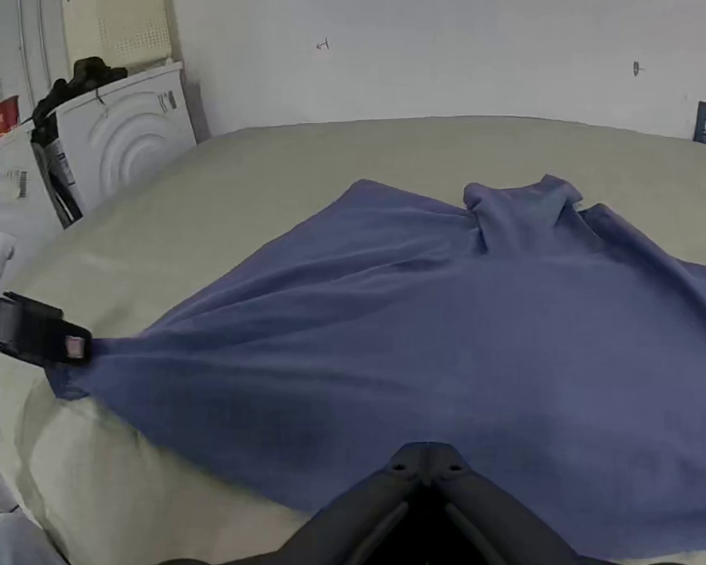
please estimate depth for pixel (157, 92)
1106 mm
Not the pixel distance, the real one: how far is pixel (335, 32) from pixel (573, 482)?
1267 mm
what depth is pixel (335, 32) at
989 mm
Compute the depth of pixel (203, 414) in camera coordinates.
212 mm
